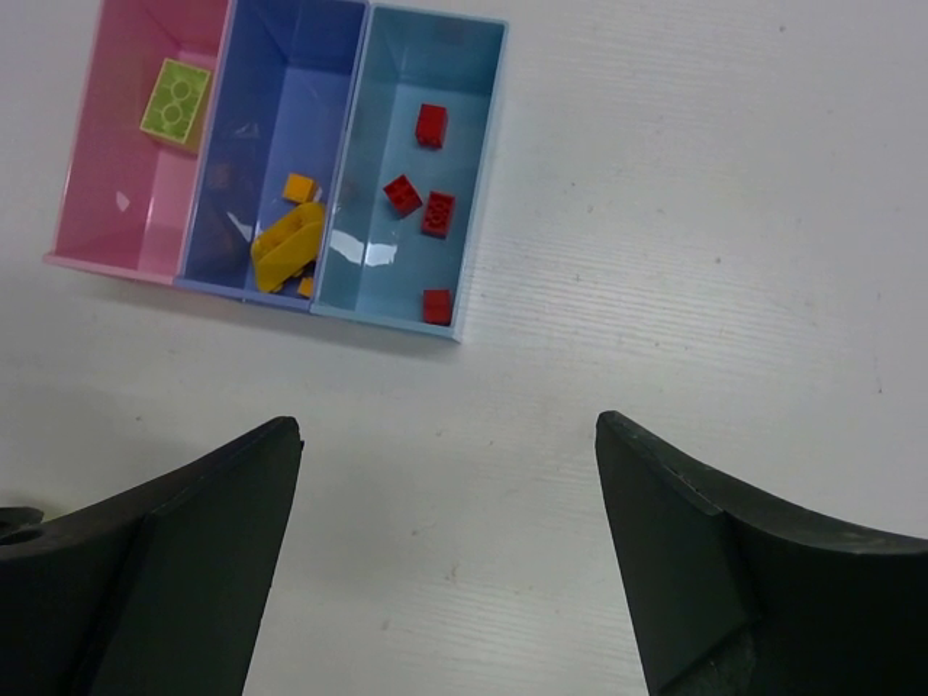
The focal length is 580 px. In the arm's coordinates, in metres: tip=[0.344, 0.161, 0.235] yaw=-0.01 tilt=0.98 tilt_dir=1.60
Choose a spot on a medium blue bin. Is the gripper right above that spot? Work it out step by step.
Medium blue bin: pixel (274, 87)
Where the gripper would land: (479, 419)
Error right in the picture ≈ -0.125 m
Error up in the picture ≈ 0.209 m
Picture right, in the arm's axes = (cos(yaw), sin(yaw)) = (cos(-0.01), sin(-0.01)) = (1.000, -0.010)
Picture up, in the arm's axes = (-sin(yaw), cos(yaw)) = (0.010, 1.000)
Move = error right · picture right + error up · picture up = -0.125 · (1.000, -0.010) + 0.209 · (0.010, 1.000) = (-0.123, 0.210) m
Goal = tip + move = (0.344, 0.161) + (-0.123, 0.210) = (0.221, 0.371) m
Distance to move = √((-0.123)² + 0.210²) = 0.243 m
Lined up (within 0.02 m)? 0.243 ≥ 0.02, so no
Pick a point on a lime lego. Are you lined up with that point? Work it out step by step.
Lime lego: pixel (179, 102)
Where the gripper would land: (479, 419)
Error right in the picture ≈ -0.183 m
Error up in the picture ≈ 0.197 m
Picture right, in the arm's axes = (cos(yaw), sin(yaw)) = (cos(-0.01), sin(-0.01)) = (1.000, -0.010)
Picture up, in the arm's axes = (-sin(yaw), cos(yaw)) = (0.010, 1.000)
Move = error right · picture right + error up · picture up = -0.183 · (1.000, -0.010) + 0.197 · (0.010, 1.000) = (-0.181, 0.199) m
Goal = tip + move = (0.344, 0.161) + (-0.181, 0.199) = (0.163, 0.360) m
Distance to move = √((-0.181)² + 0.199²) = 0.269 m
Lined up (within 0.02 m)? 0.269 ≥ 0.02, so no
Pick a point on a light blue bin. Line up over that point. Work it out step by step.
Light blue bin: pixel (442, 65)
Where the gripper would land: (479, 419)
Error right in the picture ≈ -0.018 m
Error up in the picture ≈ 0.212 m
Picture right, in the arm's axes = (cos(yaw), sin(yaw)) = (cos(-0.01), sin(-0.01)) = (1.000, -0.010)
Picture up, in the arm's axes = (-sin(yaw), cos(yaw)) = (0.010, 1.000)
Move = error right · picture right + error up · picture up = -0.018 · (1.000, -0.010) + 0.212 · (0.010, 1.000) = (-0.016, 0.212) m
Goal = tip + move = (0.344, 0.161) + (-0.016, 0.212) = (0.328, 0.373) m
Distance to move = √((-0.016)² + 0.212²) = 0.213 m
Lined up before moving (within 0.02 m)? 0.213 ≥ 0.02, so no
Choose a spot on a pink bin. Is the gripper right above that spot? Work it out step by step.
Pink bin: pixel (125, 210)
Where the gripper would land: (479, 419)
Error right in the picture ≈ -0.216 m
Error up in the picture ≈ 0.130 m
Picture right, in the arm's axes = (cos(yaw), sin(yaw)) = (cos(-0.01), sin(-0.01)) = (1.000, -0.010)
Picture up, in the arm's axes = (-sin(yaw), cos(yaw)) = (0.010, 1.000)
Move = error right · picture right + error up · picture up = -0.216 · (1.000, -0.010) + 0.130 · (0.010, 1.000) = (-0.215, 0.132) m
Goal = tip + move = (0.344, 0.161) + (-0.215, 0.132) = (0.129, 0.293) m
Distance to move = √((-0.215)² + 0.132²) = 0.252 m
Lined up (within 0.02 m)? 0.252 ≥ 0.02, so no
